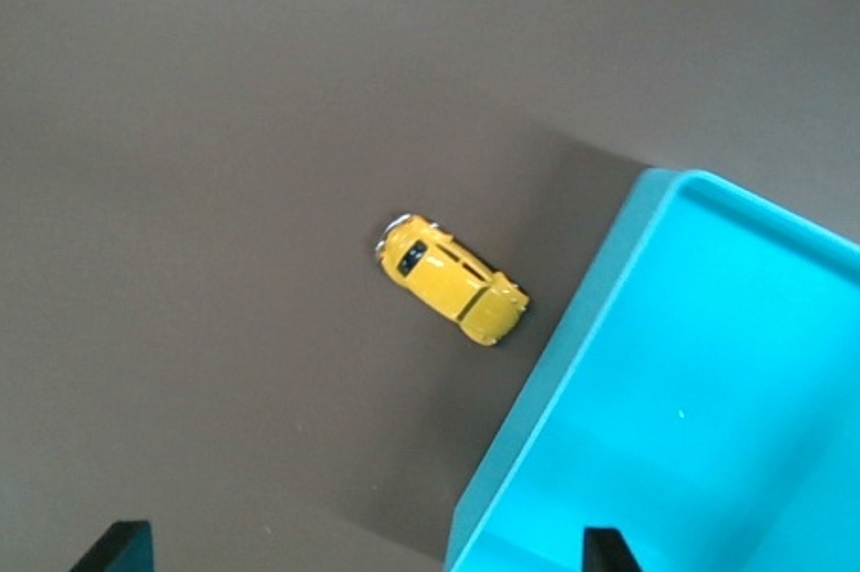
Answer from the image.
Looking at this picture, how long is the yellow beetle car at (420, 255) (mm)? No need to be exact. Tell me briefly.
Roughly 107 mm.
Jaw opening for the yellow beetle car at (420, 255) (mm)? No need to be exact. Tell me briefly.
Roughly 43 mm.
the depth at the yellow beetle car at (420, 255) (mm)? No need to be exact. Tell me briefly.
Approximately 468 mm.
